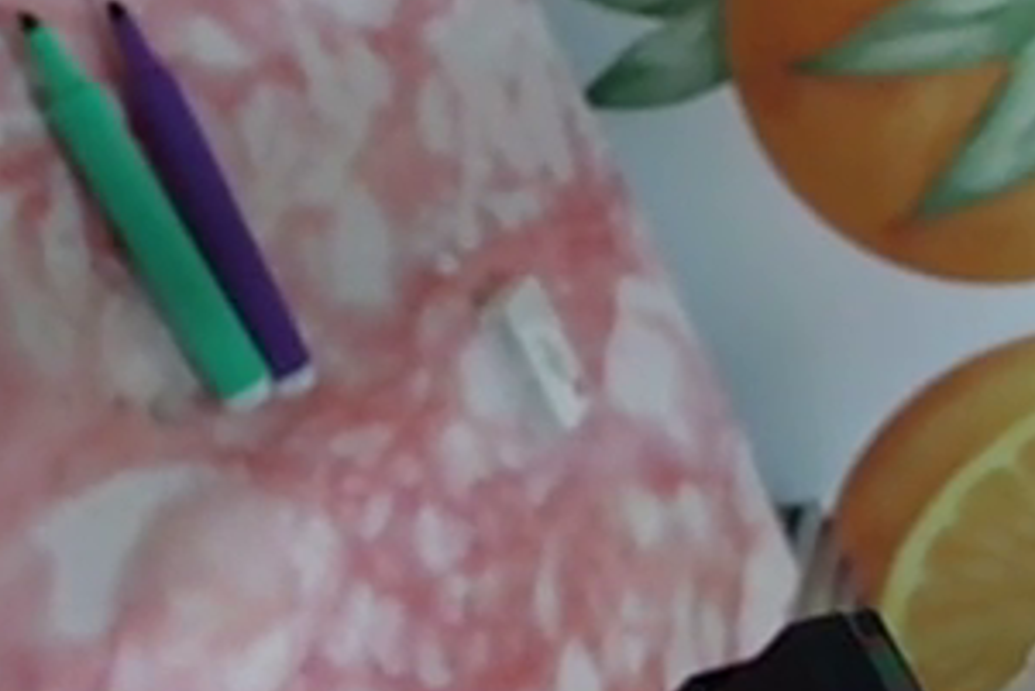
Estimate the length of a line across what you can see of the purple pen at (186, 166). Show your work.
Real size ≈ 12.1 cm
Edges: (107, 7), (297, 389)
Size in pixels = √((297 - 107)² + (389 - 7)²) = 427 px
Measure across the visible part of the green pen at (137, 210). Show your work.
Real size ≈ 12.2 cm
Edges: (24, 14), (249, 404)
Size in pixels = √((249 - 24)² + (404 - 14)²) = 450 px
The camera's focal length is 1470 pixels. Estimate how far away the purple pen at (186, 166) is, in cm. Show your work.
Depth = focal length × real size / size in pixels = 1470 × 12.1 / 427 = 41.7 cm
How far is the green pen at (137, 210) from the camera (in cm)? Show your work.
Depth = focal length × real size / size in pixels = 1470 × 12.2 / 450 = 39.9 cm
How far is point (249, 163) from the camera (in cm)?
45.0
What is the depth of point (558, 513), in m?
0.538
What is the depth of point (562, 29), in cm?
73.7
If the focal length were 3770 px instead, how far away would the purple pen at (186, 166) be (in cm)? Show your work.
Depth = focal length × real size / size in pixels = 3770 × 12.1 / 427 = 106.8 cm
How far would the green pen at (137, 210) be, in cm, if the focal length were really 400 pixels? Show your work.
Depth = focal length × real size / size in pixels = 400 × 12.2 / 450 = 10.8 cm
